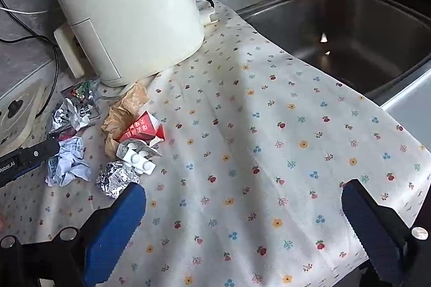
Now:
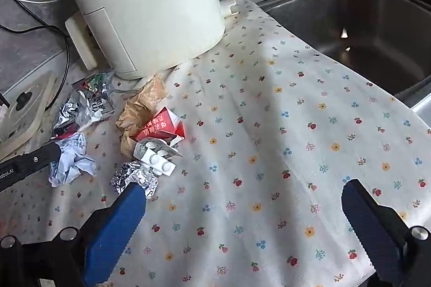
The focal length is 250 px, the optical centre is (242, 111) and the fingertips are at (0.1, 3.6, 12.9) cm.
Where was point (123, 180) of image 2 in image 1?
[107, 178]
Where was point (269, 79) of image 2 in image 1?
[242, 82]
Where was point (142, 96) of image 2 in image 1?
[125, 101]
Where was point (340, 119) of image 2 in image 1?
[308, 118]
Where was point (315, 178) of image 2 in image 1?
[283, 174]
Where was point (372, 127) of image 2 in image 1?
[340, 125]
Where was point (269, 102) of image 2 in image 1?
[242, 104]
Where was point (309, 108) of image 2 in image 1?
[279, 108]
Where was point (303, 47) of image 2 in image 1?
[277, 52]
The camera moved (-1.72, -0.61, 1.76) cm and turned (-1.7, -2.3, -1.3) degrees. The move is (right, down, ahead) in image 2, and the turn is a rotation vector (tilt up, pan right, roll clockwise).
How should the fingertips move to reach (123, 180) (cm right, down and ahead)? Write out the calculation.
In image 1: (107, 178)
Lens distortion: too large to triangulate
Depth by eye ~ 20.2 cm
Right of the camera ~ -10.8 cm
Down from the camera ~ 6.3 cm
From the fingertips = (right, down, depth) - fingertips = (-10.8, 6.3, 20.2) - (0.1, 3.6, 12.9) = (-10.9, 2.7, 7.3) cm
Would the fingertips close on that exact spot? no
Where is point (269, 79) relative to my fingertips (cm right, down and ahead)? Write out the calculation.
In image 1: (242, 82)
Lens distortion: small
Corrected for the turn = (242, 82) rotated by (1.7, 2.3, 1.3) degrees = (253, 75)
Disparity in x = 253 - 269 = -16 px
Pixels from centre = 253 - 242 = 11 px
Depth = (focal length * move right - pixels from centre * move ahead) / disparity = (250 * (-1.72) - 11 * 1.76) / (-16) = (-430 - 19.36) / (-16) = -449.36 / (-16) = 28.1 cm
Right of the camera = (x - centre x) * depth / focal length = (269 - 242) * 28.1 / 250 = 3.0 cm
Down from the camera = (y - centre y) * depth / focal length = (79 - 111) * 28.1 / 250 = -3.6 cm
From the fingertips = (right, down, depth) - fingertips = (3.0, -3.6, 28.1) - (0.1, 3.6, 12.9) = (2.9, -7.2, 15.2) cm
Would the fingertips close on that exact spot? no
